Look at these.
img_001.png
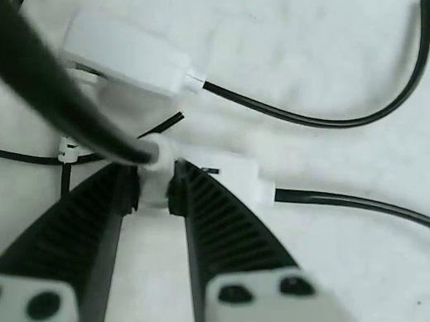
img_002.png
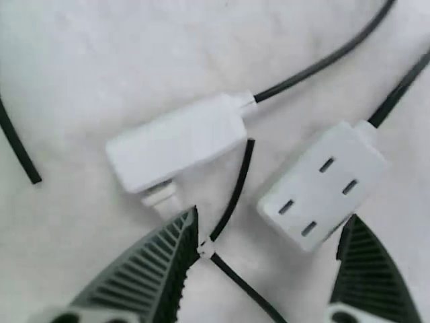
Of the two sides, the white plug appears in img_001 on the left.
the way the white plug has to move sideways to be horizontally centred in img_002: left.
